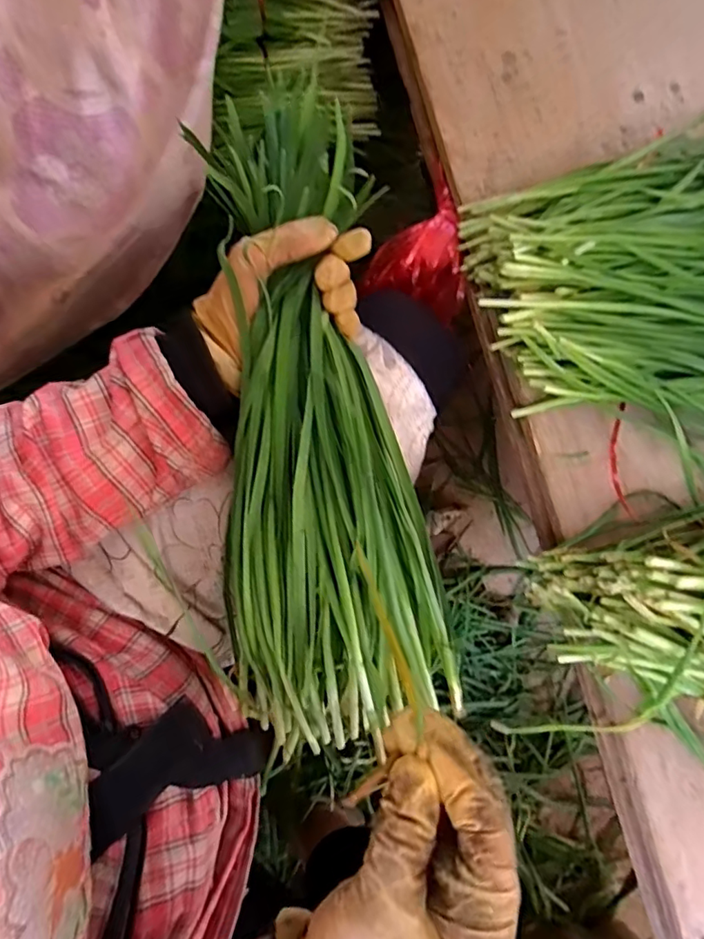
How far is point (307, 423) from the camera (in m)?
0.286
